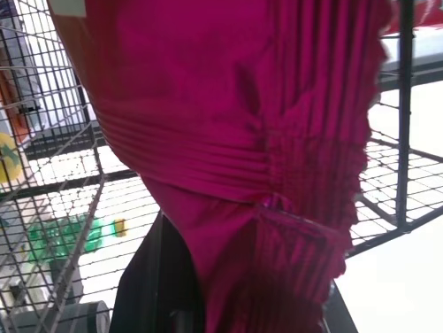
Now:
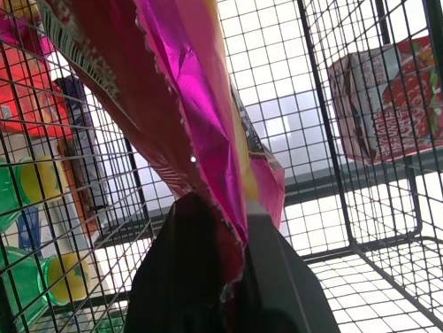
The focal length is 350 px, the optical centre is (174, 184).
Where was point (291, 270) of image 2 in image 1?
on the gripper
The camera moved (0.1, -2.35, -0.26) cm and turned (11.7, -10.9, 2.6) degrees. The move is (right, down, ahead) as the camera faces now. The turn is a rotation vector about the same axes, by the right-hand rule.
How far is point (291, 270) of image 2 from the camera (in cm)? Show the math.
In image 1: it moves with the camera, so can't triangulate
Depth ~ 6.5 cm
